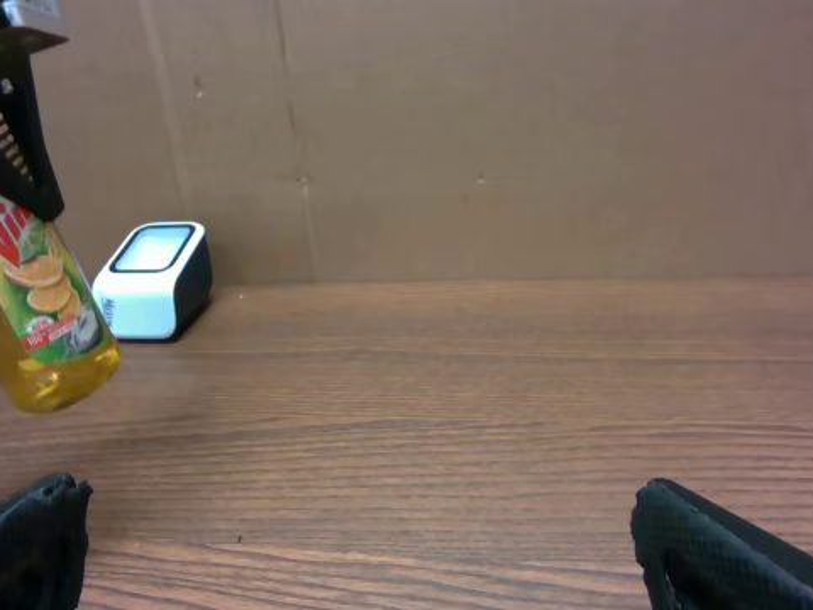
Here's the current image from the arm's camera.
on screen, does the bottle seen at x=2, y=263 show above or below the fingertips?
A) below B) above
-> B
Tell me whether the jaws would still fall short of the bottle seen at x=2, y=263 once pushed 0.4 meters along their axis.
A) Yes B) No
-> B
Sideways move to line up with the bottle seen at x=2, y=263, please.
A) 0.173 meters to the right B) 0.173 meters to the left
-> B
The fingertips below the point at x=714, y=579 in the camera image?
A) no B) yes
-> A
